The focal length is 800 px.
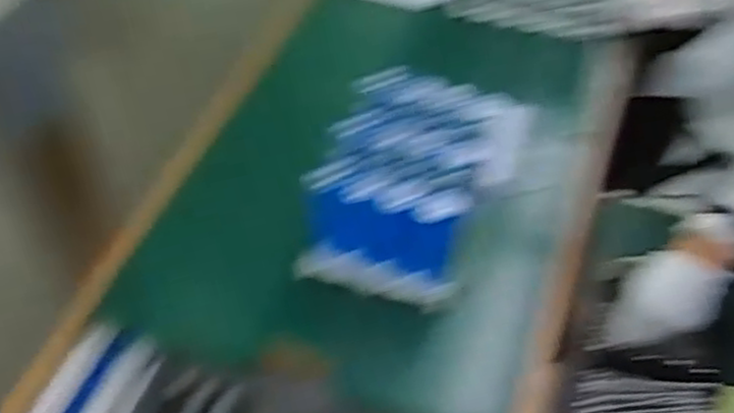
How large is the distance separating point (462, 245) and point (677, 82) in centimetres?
60.4

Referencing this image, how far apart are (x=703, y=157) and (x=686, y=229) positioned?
0.51m

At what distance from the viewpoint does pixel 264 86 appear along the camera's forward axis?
1140 mm

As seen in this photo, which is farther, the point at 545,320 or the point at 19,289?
the point at 19,289

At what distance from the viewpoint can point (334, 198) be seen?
0.89 m

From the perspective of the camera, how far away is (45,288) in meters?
1.28

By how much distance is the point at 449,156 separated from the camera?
0.95m

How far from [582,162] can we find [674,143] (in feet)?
1.20

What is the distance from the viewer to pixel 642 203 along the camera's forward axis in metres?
1.16

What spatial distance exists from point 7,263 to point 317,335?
1.739 ft

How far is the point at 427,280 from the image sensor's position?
0.95 metres

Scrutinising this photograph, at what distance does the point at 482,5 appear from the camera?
4.522ft

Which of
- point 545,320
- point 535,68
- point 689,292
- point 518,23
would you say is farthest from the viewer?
point 518,23

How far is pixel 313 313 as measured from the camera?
1.01 meters

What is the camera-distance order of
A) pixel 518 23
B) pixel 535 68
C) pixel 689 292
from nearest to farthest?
1. pixel 689 292
2. pixel 535 68
3. pixel 518 23

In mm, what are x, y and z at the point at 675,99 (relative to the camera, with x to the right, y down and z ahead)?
(517, -178, 1326)

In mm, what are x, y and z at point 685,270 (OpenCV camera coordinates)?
(356, 71, 863)

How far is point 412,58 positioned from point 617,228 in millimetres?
402

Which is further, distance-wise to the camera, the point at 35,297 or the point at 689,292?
the point at 35,297

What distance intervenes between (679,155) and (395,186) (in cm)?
71.4

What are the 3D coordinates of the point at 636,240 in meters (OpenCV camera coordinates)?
(0.380, 0.048, 1.099)

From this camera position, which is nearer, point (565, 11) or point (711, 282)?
point (711, 282)

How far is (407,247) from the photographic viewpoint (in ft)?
3.15
